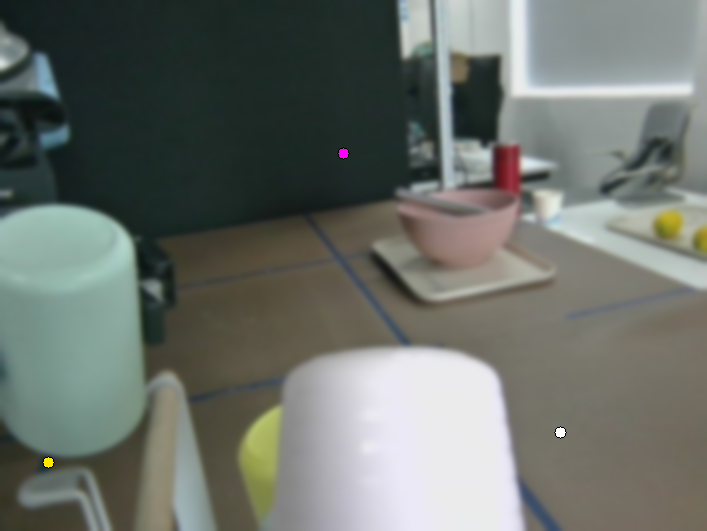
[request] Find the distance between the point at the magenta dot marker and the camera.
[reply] approx. 1395 mm
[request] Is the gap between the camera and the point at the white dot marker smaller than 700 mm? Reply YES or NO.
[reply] YES
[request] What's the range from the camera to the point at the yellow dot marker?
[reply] approx. 525 mm
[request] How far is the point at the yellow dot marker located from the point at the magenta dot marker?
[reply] approx. 1026 mm
